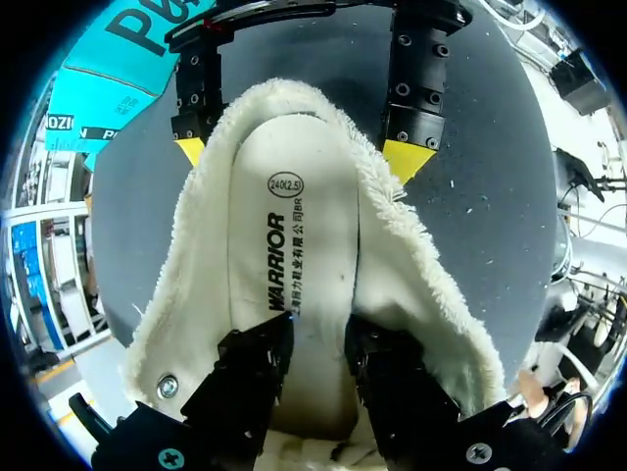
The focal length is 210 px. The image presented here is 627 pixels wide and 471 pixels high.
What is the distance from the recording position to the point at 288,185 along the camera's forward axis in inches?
3.52

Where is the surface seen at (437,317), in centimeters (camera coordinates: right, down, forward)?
(4.3, 2.8, 6.2)

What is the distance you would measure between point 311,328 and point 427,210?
8.7cm

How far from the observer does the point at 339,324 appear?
3.84 inches

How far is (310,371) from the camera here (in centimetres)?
9.7

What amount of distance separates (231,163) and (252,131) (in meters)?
0.018

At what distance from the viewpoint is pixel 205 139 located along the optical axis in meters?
0.079

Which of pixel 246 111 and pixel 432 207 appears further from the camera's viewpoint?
pixel 432 207

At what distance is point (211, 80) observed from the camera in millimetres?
65

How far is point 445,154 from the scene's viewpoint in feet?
0.311

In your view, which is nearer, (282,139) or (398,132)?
(398,132)

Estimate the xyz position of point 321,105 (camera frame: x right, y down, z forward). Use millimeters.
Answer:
(1, -57, 75)

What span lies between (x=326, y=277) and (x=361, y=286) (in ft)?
0.054

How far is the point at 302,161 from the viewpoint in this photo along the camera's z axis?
8.6 cm

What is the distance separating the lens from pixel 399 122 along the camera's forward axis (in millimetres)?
60

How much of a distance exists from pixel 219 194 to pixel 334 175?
0.053 meters

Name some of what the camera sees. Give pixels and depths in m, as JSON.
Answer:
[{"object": "white insole", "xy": [293, 255], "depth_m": 0.095}]
